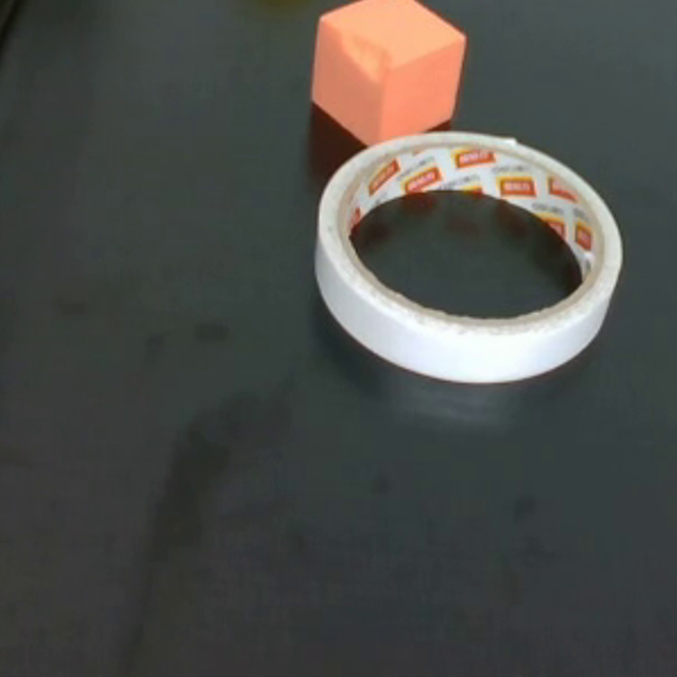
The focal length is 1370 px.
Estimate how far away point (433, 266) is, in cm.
42.2
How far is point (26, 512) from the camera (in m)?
0.34
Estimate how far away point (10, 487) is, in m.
0.34
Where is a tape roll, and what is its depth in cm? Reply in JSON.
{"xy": [424, 340], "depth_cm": 38.0}
